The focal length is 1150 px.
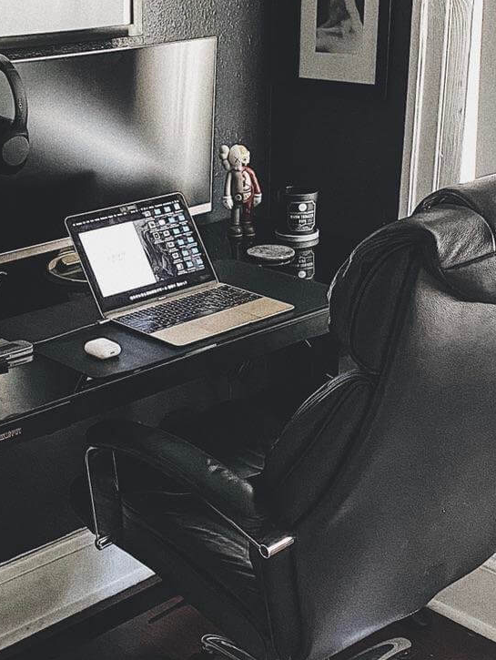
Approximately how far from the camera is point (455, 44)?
235 centimetres

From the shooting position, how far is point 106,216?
6.87 ft

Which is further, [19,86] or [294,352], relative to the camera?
[294,352]

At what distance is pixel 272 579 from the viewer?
1672mm

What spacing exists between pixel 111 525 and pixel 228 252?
2.36ft

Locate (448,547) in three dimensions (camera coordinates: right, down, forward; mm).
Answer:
(308, 336, 1814)

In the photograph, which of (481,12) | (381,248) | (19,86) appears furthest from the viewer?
(481,12)

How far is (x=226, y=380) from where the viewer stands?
8.94 feet

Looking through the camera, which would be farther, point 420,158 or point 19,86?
point 420,158

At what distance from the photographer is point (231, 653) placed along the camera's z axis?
2264mm

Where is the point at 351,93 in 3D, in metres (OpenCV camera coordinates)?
(0.23, -0.52, 2.55)

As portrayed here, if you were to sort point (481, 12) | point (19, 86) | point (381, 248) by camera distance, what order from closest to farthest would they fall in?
point (381, 248) < point (19, 86) < point (481, 12)

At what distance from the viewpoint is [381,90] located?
98.2 inches

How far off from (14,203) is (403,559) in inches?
36.2

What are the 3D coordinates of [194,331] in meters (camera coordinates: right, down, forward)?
(-0.09, 0.00, 1.96)

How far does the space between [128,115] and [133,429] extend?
0.68 metres

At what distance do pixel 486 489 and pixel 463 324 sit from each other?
43 cm

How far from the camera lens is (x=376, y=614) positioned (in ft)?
5.86

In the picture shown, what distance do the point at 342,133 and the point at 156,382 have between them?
987 mm

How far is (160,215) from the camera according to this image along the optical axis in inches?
86.0

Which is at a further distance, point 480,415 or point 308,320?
point 308,320

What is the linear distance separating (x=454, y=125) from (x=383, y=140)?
188 mm

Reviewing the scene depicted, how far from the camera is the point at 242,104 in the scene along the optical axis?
266 centimetres
